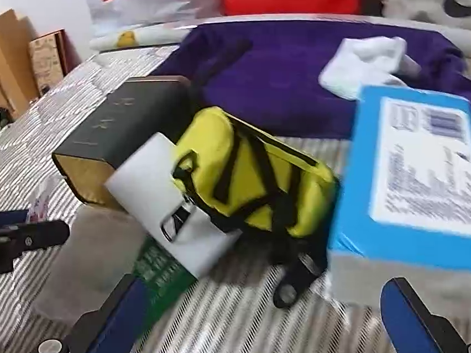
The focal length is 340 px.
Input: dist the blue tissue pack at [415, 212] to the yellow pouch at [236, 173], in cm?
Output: 10.3 cm
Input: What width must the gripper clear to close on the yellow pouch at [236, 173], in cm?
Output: 10.1 cm
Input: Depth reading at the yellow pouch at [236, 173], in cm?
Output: 20.0 cm
